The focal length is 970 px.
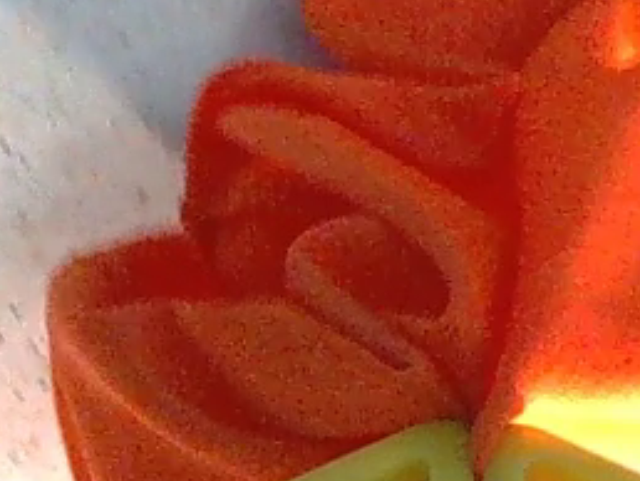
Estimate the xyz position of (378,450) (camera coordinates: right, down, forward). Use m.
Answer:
(0.005, 0.018, 0.086)

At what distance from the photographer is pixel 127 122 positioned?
0.264 metres

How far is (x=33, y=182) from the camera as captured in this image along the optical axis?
0.255m

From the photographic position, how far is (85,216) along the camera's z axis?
0.261 m

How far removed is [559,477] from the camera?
3.14 inches

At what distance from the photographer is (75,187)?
26.0cm

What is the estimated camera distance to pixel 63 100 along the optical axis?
0.257 meters

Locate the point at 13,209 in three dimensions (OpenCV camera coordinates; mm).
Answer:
(-75, -9, 254)

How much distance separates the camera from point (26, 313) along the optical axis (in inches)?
10.05

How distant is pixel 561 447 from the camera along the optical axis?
85 millimetres

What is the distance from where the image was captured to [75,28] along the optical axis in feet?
0.847
